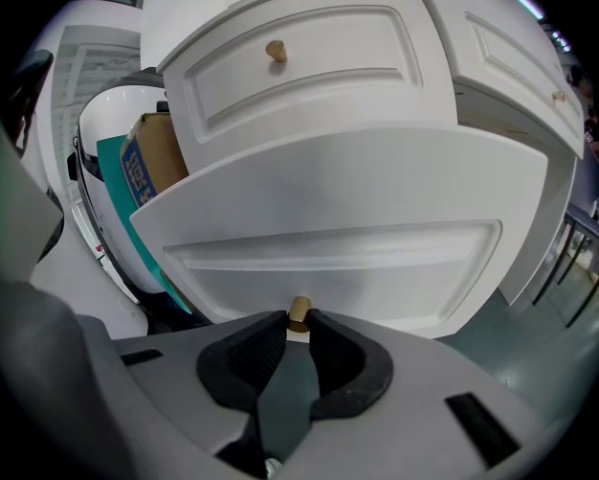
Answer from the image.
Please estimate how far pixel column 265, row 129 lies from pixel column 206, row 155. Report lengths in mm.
99 millimeters
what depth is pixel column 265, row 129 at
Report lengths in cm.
14 centimeters
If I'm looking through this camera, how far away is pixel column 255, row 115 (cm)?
13 centimeters
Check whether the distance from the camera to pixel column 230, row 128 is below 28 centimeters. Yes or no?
yes
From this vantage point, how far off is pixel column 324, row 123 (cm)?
13 centimeters
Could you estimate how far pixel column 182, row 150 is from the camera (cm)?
17 centimeters
